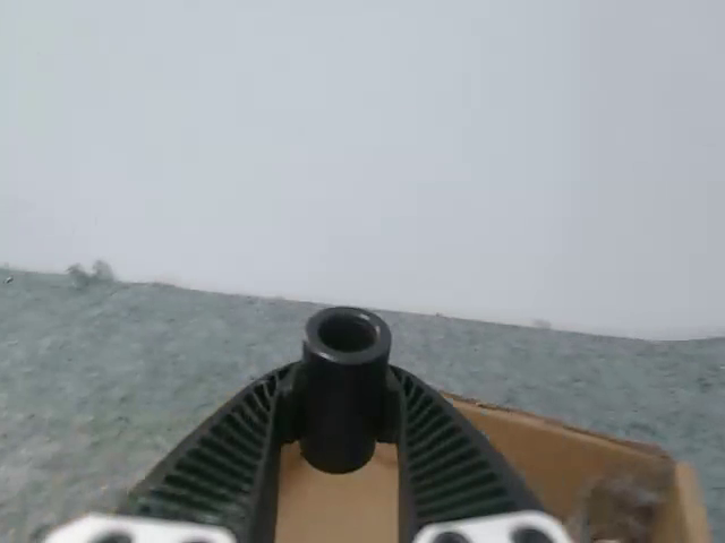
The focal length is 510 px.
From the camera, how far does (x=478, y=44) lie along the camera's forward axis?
0.303 metres

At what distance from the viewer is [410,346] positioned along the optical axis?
332mm

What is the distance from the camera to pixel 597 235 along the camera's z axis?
0.322 metres

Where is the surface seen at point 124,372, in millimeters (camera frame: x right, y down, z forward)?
(-150, 61, 308)

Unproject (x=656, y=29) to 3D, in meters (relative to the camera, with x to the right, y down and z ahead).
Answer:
(0.154, -0.132, 0.278)

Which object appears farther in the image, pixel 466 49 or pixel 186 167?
pixel 186 167

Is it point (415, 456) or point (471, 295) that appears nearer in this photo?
point (415, 456)

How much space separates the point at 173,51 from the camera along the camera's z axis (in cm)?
34.7

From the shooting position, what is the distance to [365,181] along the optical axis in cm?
34.7

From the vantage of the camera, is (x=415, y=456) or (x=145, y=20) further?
(x=145, y=20)

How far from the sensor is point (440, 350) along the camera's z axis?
12.87 inches

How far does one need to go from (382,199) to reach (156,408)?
188mm

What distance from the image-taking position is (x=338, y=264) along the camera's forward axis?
1.226 feet

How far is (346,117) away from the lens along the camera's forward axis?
33.5 centimetres

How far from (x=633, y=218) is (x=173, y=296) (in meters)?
0.335

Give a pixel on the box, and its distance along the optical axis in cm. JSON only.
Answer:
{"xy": [566, 454], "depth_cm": 19.3}

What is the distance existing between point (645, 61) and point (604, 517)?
0.239 metres

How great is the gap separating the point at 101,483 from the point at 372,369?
0.188 meters
